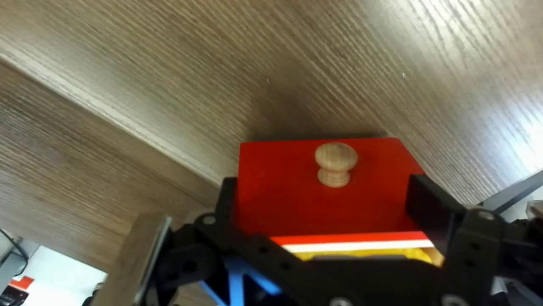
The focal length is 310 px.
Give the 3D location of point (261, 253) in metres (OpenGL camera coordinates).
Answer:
(-0.003, -0.028, -0.089)

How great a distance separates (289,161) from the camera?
0.201 metres

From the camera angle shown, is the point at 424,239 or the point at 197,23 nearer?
the point at 424,239

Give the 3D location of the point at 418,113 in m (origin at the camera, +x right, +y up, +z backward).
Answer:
(0.106, 0.030, -0.226)

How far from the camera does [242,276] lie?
3.69 inches

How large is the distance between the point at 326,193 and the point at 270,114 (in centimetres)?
7.7

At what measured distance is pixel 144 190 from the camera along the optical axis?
261 mm

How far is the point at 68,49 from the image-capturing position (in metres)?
0.196

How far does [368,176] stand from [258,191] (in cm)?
6.7

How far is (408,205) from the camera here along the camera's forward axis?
16.1 centimetres

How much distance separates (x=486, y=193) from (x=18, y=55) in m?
0.367

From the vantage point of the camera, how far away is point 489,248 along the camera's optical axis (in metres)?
0.091

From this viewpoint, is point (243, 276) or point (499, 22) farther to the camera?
point (499, 22)

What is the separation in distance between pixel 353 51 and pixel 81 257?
310mm

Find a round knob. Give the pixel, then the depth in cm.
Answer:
(335,159), 17.9 cm

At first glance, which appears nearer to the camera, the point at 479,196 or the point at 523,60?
the point at 523,60

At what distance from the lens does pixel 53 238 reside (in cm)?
28.9

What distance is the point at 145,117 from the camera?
223mm
